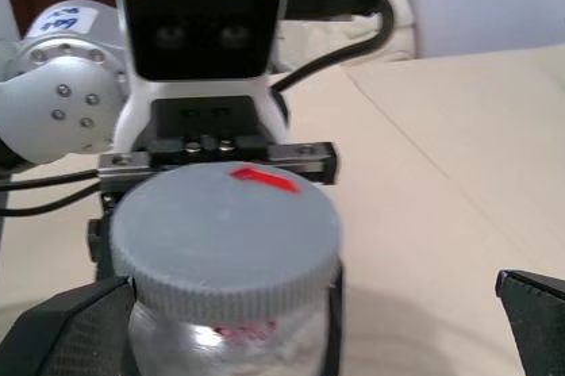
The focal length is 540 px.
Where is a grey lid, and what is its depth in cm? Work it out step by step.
Position in the image: (222, 244)
Endpoints: (111, 243), (339, 243)
Size in the image = 339 - 111 = 228 px
Actual size: about 4.7 cm
Depth = focal length * actual size / size in the image = 540 * 4.7 / 228 = 11.1 cm
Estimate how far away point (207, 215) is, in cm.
11.7
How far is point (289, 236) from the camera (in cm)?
11.1
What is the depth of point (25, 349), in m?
0.069
